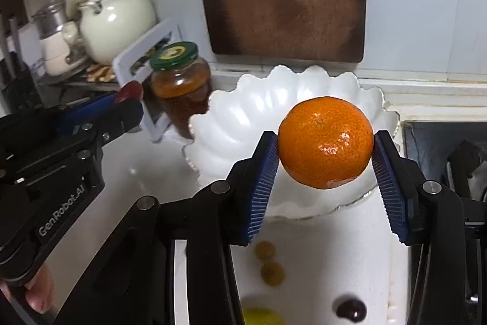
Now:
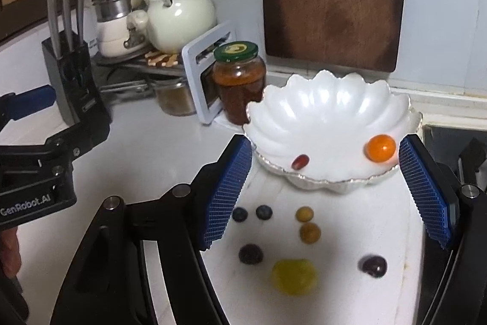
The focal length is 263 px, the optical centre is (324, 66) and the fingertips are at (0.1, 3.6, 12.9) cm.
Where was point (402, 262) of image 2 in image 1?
[385, 300]
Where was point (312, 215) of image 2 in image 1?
[273, 251]
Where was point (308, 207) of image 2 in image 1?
[268, 241]
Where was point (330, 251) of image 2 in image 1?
[299, 293]
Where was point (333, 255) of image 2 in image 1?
[302, 297]
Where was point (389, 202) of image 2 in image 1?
[365, 226]
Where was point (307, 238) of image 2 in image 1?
[270, 281]
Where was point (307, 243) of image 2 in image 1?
[271, 286]
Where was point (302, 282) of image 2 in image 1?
out of view
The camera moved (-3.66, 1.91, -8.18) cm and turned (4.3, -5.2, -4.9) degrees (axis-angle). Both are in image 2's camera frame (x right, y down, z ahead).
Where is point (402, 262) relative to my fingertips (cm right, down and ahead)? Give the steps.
Same point in image 1: (385, 300)
Lens distortion: too large to triangulate
Depth by eye ~ 23.8 cm
Right of the camera ~ 9.2 cm
Down from the camera ~ 23.3 cm
Offset = (right, down, depth) - fingertips = (9.2, 23.3, 23.8) - (0.1, 3.6, 12.9) = (9.1, 19.7, 10.9) cm
Between the fingers? no
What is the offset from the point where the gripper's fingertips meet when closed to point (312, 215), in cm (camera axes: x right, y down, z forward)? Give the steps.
Same point in image 1: (273, 251)
Lens distortion: too large to triangulate
Depth by eye ~ 29.8 cm
Right of the camera ~ -1.6 cm
Down from the camera ~ 19.0 cm
Offset = (right, down, depth) - fingertips = (-1.6, 19.0, 29.8) - (0.1, 3.6, 12.9) = (-1.7, 15.4, 16.9) cm
Between the fingers? no
